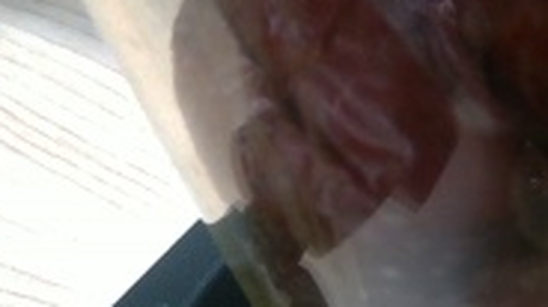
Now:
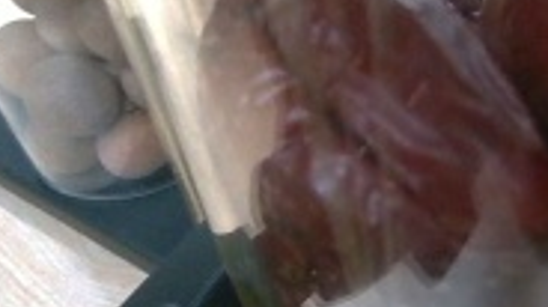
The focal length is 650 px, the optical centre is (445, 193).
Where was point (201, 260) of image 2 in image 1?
on the gripper
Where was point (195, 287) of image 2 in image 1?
on the gripper
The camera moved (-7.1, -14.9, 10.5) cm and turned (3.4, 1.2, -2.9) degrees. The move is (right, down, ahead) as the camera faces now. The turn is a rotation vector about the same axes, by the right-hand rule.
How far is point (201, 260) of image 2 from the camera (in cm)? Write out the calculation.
In image 1: it moves with the camera, so can't triangulate
Estimated depth ≈ 8.2 cm
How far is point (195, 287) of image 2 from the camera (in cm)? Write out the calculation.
In image 1: it moves with the camera, so can't triangulate
Estimated depth ≈ 7.5 cm
